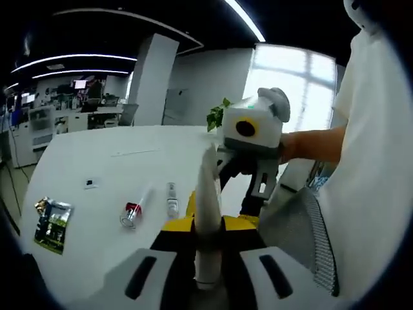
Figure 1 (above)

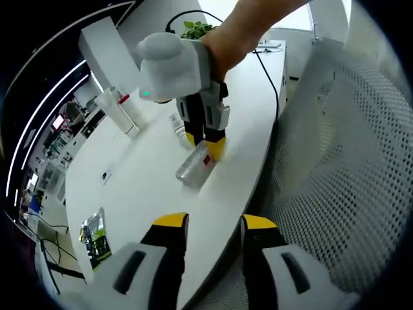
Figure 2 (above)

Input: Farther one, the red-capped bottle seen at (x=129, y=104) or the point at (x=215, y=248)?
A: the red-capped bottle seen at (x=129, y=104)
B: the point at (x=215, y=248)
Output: A
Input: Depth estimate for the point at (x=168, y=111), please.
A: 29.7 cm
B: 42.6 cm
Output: B
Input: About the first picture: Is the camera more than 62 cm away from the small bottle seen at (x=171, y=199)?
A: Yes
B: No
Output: B
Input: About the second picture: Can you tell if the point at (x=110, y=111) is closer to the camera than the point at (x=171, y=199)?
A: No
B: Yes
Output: A
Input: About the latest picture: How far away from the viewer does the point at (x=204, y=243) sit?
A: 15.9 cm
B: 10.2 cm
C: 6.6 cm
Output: A
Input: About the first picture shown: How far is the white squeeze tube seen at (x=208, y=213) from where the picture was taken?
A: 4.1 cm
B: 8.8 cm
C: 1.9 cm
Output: B
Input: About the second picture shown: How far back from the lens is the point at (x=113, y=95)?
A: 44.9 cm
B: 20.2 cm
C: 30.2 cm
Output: C
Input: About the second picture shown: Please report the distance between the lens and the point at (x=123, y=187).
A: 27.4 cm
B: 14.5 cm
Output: A
